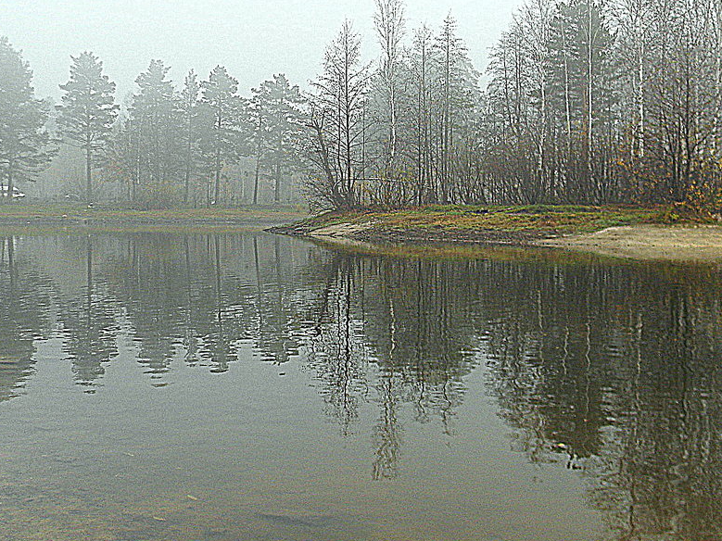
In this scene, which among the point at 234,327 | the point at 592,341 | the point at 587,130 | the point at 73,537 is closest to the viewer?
the point at 73,537

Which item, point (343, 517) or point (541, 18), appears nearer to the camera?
point (343, 517)

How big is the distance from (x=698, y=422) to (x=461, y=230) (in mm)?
26154

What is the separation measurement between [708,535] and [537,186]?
3250 cm

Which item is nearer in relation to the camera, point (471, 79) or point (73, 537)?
point (73, 537)

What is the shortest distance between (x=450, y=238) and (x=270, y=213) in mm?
35985

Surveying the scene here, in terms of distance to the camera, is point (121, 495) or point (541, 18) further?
point (541, 18)

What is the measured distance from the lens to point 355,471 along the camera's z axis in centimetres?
583

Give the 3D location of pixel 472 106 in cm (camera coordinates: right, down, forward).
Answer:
(789, -1161, 5572)

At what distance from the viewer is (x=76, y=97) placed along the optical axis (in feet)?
238

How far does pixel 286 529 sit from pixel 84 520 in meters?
1.29

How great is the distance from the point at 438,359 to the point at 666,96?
2522 cm

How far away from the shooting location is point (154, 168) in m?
71.9

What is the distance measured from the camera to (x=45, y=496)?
543 centimetres

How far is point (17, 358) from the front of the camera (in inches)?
403

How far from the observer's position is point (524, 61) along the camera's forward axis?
46.7m

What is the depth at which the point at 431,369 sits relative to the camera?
9.20m

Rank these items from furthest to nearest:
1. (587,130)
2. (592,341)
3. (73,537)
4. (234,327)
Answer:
(587,130), (234,327), (592,341), (73,537)

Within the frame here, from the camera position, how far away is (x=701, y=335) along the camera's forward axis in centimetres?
1063

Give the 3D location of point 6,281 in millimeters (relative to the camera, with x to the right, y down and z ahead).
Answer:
(-8773, 259, 19851)

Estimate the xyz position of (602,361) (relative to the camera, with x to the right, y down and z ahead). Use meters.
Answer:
(2.83, 1.07, 9.20)

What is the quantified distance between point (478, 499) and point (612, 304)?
30.0 feet

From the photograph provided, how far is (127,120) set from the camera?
254 feet
